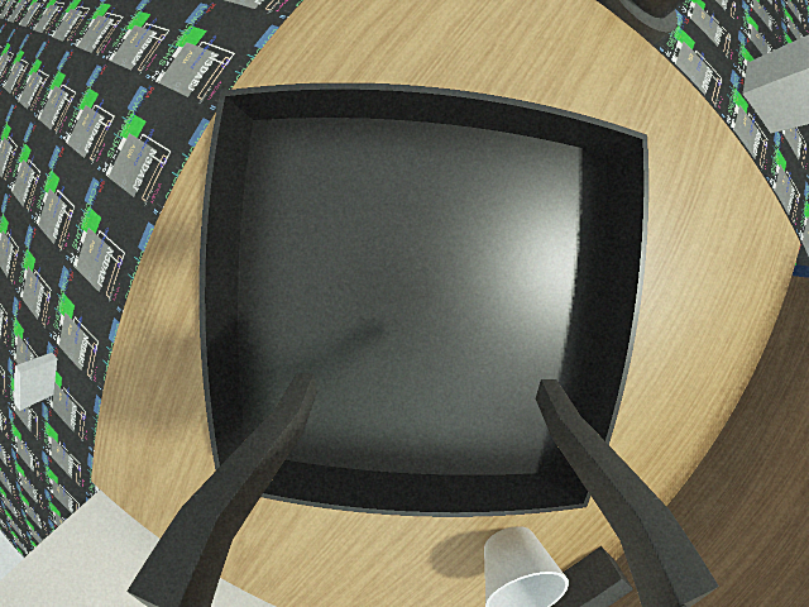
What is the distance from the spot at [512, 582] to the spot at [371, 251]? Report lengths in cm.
30 cm
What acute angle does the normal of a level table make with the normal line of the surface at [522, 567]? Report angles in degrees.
81°
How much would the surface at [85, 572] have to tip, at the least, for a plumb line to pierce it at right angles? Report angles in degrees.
90°
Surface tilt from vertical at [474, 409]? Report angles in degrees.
90°
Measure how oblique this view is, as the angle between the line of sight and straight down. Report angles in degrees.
8°
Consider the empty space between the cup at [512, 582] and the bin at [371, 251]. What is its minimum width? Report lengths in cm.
6 cm
